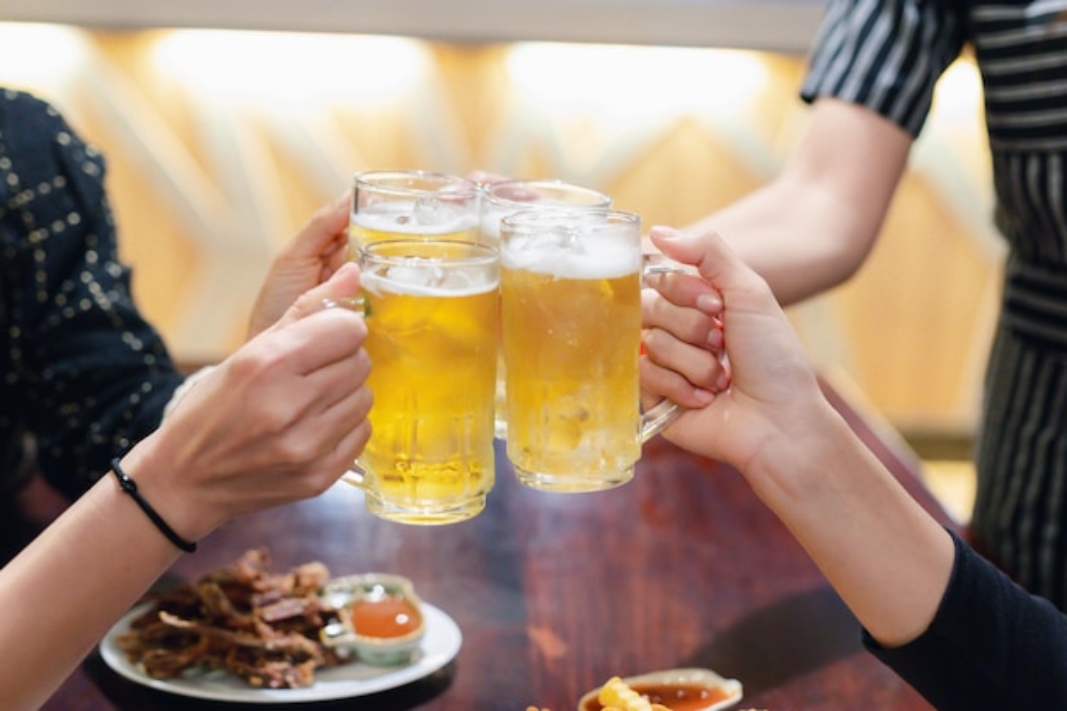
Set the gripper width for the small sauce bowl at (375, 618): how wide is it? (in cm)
7.0 centimetres
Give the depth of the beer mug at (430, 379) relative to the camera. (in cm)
103.2 centimetres
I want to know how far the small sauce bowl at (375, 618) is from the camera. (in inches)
50.0 inches
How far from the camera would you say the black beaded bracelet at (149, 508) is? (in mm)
1053 millimetres
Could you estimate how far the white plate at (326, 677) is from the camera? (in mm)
1223 millimetres
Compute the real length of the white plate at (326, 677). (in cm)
20.8 centimetres
